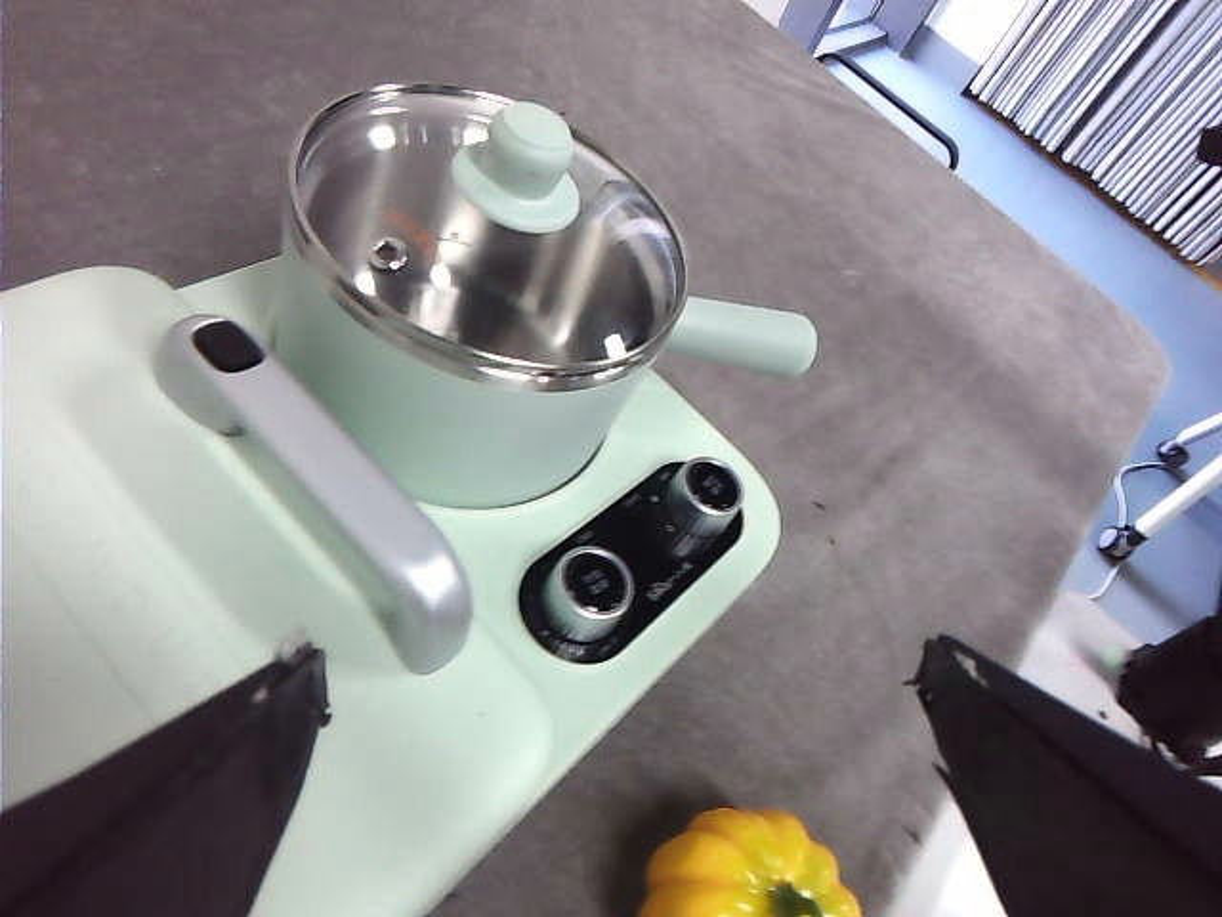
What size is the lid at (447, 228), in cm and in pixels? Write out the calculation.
Real span ≈ 15.4 cm
Edge pixels: (290, 193), (685, 281)
Span in pixels = sqrt((685 - 290)^2 + (281 - 193)^2) = 405 px
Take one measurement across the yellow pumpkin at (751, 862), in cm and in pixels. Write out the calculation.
Real span ≈ 7.2 cm
Edge pixels: (650, 862), (835, 862)
Span in pixels = 835 - 650 = 185 px
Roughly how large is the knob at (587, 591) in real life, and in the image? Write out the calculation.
Real span ≈ 3.7 cm
Edge pixels: (560, 633), (612, 555)
Span in pixels = sqrt((612 - 560)^2 + (633 - 555)^2) = 94 px
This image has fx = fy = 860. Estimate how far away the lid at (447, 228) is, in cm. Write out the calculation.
Distance = focal length * real span / span in pixels = 860 * 15.4 / 405 = 32.7 cm
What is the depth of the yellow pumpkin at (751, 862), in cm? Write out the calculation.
Distance = focal length * real span / span in pixels = 860 * 7.2 / 185 = 33.5 cm
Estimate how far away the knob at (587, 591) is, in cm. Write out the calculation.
Distance = focal length * real span / span in pixels = 860 * 3.7 / 94 = 33.9 cm
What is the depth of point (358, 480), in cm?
27.0
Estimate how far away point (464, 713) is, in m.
0.28
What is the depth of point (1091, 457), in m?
0.67
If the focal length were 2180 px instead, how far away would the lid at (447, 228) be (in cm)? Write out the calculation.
Distance = focal length * real span / span in pixels = 2180 * 15.4 / 405 = 82.9 cm
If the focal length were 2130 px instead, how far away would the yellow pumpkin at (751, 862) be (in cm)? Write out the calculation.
Distance = focal length * real span / span in pixels = 2130 * 7.2 / 185 = 82.9 cm
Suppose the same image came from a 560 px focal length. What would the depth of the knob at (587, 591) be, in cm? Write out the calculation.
Distance = focal length * real span / span in pixels = 560 * 3.7 / 94 = 22.0 cm
